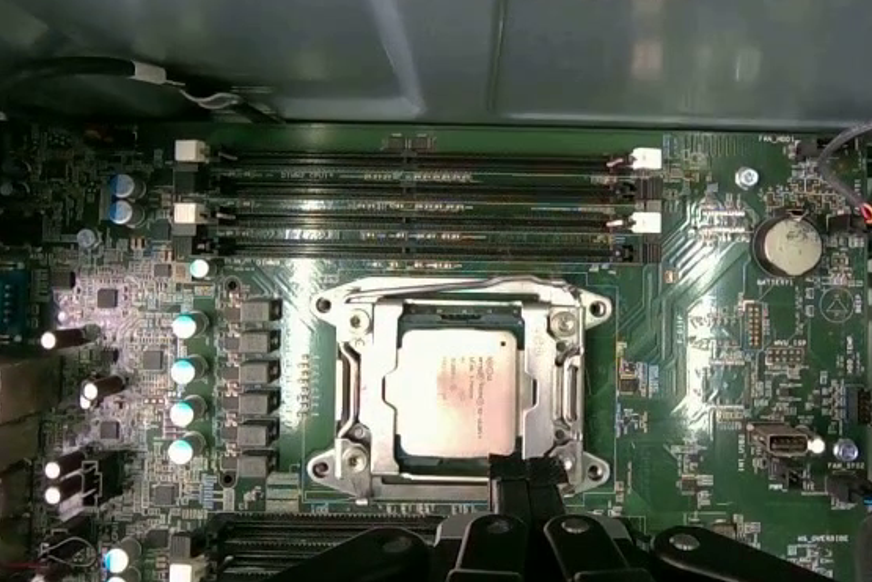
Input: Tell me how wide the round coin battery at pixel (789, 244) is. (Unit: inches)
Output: roughly 0.9in
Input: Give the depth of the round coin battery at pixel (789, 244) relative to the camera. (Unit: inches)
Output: roughly 8.3in
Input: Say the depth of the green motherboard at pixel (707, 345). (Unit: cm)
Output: roughly 21.5cm
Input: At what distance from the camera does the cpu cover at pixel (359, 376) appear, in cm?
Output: roughly 20.8cm
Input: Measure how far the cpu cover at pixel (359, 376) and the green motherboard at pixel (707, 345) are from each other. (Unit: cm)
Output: roughly 12.0cm
